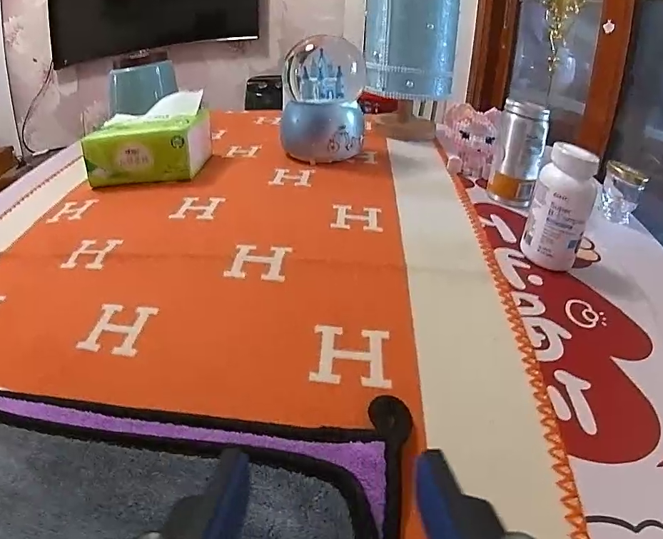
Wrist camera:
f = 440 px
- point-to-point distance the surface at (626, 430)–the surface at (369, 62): 56 cm
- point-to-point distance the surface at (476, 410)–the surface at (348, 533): 10 cm
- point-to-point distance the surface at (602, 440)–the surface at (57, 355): 33 cm
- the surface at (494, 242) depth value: 38 cm
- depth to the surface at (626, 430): 20 cm
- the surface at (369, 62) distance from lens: 58 cm
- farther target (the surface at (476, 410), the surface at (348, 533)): the surface at (476, 410)
